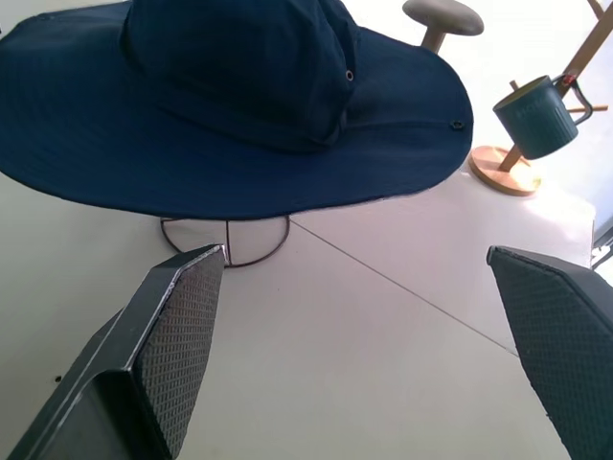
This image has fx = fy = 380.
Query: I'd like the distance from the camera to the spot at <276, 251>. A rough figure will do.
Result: Roughly 43 centimeters.
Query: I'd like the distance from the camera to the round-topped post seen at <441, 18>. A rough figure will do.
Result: Roughly 54 centimeters.
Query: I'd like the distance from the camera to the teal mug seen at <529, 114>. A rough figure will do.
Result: Roughly 51 centimeters.
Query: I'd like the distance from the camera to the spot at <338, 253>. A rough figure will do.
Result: Roughly 45 centimeters.
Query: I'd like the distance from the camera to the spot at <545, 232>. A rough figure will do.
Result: Roughly 57 centimeters.
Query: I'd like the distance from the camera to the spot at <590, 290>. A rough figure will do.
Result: Roughly 7 centimeters.
